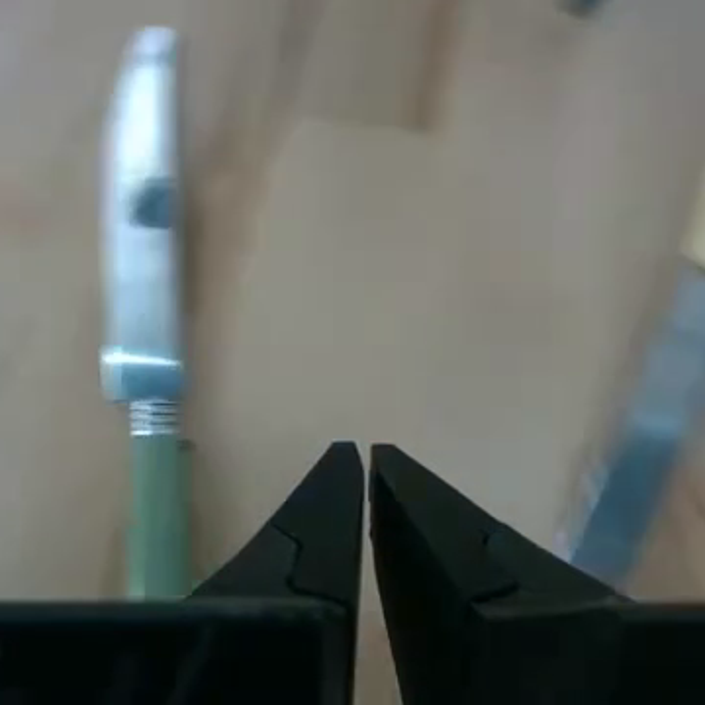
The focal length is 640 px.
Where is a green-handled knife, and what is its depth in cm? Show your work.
Position in the image: (141, 351)
Edge pixels: (107, 313), (181, 311)
Apparent span = sqrt((181 - 107)**2 + (313 - 311)**2) = 74 px
Actual span ~ 2.0 cm
Distance from the camera = focal length * actual span / apparent span = 640 * 2.0 / 74 = 17.3 cm
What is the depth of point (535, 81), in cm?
18.2
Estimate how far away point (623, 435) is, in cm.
15.3
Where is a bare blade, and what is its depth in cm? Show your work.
Position in the image: (621, 490)
Edge pixels: (625, 413), (683, 440)
Apparent span = sqrt((683 - 625)**2 + (440 - 413)**2) = 64 px
Actual span ~ 1.5 cm
Distance from the camera = focal length * actual span / apparent span = 640 * 1.5 / 64 = 15.0 cm
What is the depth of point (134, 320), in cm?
16.4
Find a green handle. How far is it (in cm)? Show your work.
Position in the image: (159, 578)
Edge pixels: (132, 517), (188, 517)
Apparent span = 188 - 132 = 56 px
Actual span ~ 1.3 cm
Distance from the camera = focal length * actual span / apparent span = 640 * 1.3 / 56 = 14.9 cm
